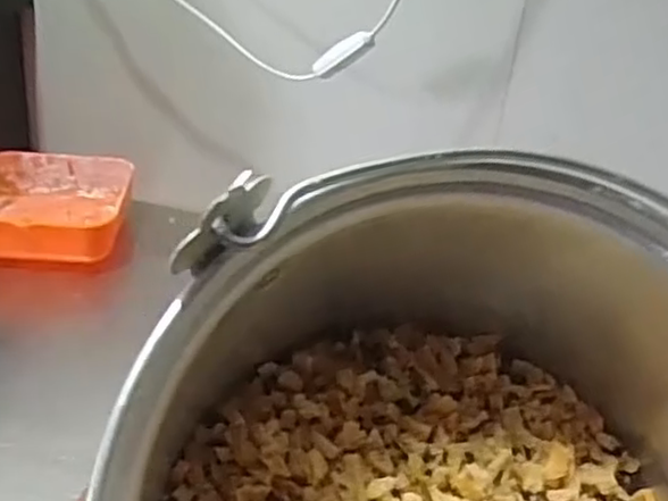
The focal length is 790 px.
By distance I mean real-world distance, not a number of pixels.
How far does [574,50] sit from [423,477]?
0.55m

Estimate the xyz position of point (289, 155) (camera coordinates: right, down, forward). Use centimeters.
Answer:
(-4.7, -10.1, 83.6)

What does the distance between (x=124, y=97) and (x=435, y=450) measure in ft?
2.04

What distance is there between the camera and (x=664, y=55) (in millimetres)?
740

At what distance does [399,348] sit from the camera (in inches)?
15.86

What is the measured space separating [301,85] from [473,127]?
0.18 m

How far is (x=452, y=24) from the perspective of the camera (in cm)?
75.0

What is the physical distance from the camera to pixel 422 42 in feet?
2.50

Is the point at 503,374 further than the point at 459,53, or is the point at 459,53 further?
the point at 459,53

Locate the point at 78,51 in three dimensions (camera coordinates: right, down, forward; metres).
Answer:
(-0.268, -0.209, 0.837)

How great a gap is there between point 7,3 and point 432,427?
694 millimetres

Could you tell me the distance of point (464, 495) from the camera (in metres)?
0.35

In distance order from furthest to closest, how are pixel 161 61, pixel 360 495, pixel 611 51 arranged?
pixel 161 61
pixel 611 51
pixel 360 495

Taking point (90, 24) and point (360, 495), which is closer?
point (360, 495)

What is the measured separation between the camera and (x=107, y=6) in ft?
2.68

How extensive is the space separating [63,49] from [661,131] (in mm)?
619

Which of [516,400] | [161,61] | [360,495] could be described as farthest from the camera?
[161,61]

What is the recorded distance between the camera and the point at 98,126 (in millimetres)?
864

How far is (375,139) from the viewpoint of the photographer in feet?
2.61

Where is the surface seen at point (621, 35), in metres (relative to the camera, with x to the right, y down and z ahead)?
(0.276, -0.206, 0.748)

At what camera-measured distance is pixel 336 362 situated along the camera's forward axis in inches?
15.63

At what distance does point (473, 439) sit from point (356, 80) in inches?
19.28
